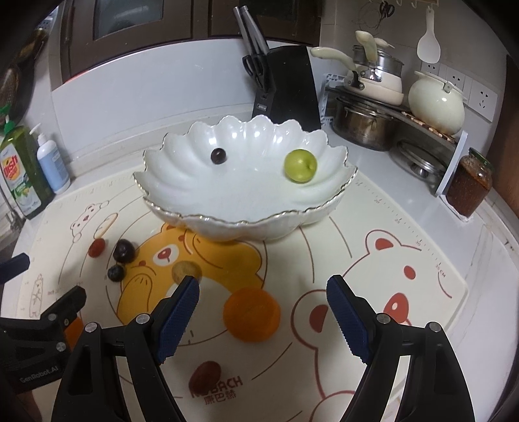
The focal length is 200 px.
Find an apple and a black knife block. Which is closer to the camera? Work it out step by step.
Apple: pixel (300, 161), depth ~ 27.1 cm
Black knife block: pixel (291, 97), depth ~ 37.9 cm
Compare the depths: 27.1 < 37.9
Answer: apple
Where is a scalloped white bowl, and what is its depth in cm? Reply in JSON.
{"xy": [246, 197], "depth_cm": 27.1}
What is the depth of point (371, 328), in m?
0.065
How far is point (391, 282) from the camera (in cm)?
18.8
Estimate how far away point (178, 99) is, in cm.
37.7
